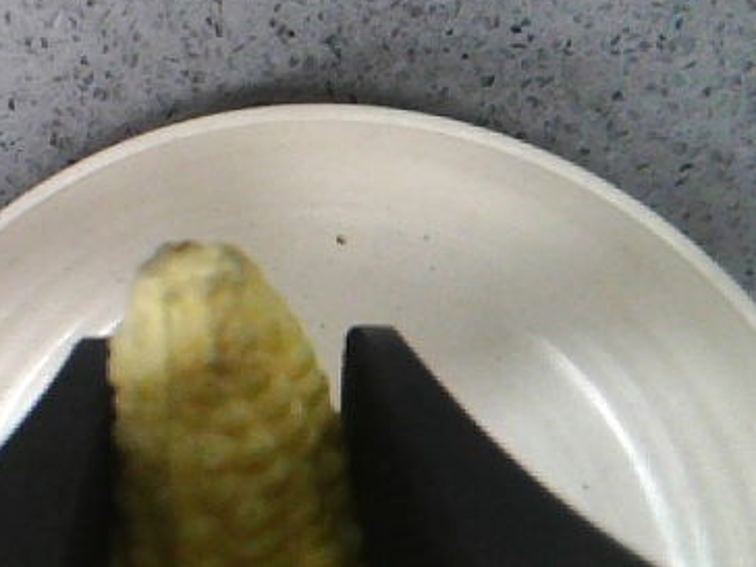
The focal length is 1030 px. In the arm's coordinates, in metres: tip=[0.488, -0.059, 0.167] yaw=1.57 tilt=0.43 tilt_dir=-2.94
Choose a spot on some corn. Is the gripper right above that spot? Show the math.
Corn: pixel (237, 534)
Spot straight below the gripper: (237, 403)
Error right in the image ≈ 0.002 m
Error up in the image ≈ -0.009 m
Image right, in the arm's axes = (cos(yaw), sin(yaw)) = (cos(1.57), sin(1.57)) = (0.001, 1.000)
Image up, in the arm's axes = (-sin(yaw), cos(yaw)) = (-1.000, 0.001)
Move = error right · image right + error up · image up = 0.002 · (0.001, 1.000) + (-0.009) · (-1.000, 0.001) = (0.009, 0.002) m
Goal = tip + move = (0.488, -0.059) + (0.009, 0.002) = (0.497, -0.057) m
Length of the move = √(0.009² + 0.002²) = 0.009 m
Lined up (within 0.02 m)? 0.009 < 0.02, so yes
